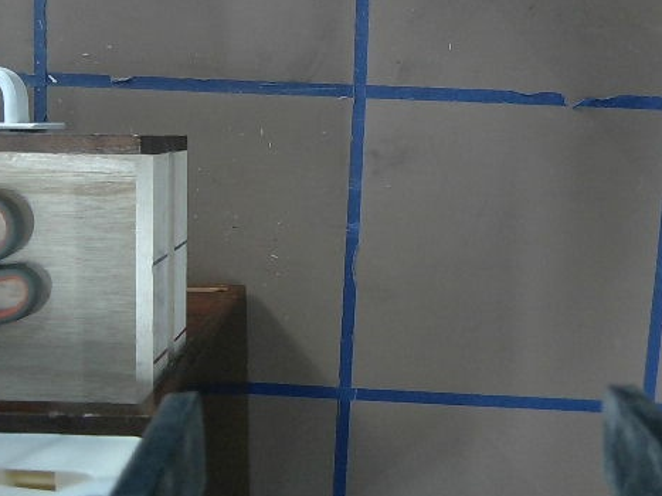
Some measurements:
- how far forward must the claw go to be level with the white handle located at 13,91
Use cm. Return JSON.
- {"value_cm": 34.0}
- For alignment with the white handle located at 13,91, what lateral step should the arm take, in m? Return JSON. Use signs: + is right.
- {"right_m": -0.266}
